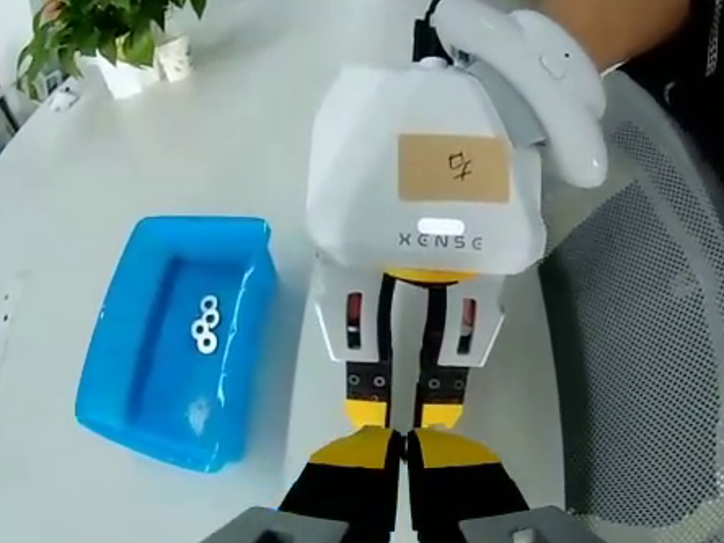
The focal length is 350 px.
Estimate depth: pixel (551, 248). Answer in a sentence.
The range from the camera to pixel (551, 248) is 30.7 cm.
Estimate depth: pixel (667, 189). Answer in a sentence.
The range from the camera to pixel (667, 189) is 18.6 cm.
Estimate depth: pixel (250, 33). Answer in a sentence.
The range from the camera to pixel (250, 33) is 58.5 cm.
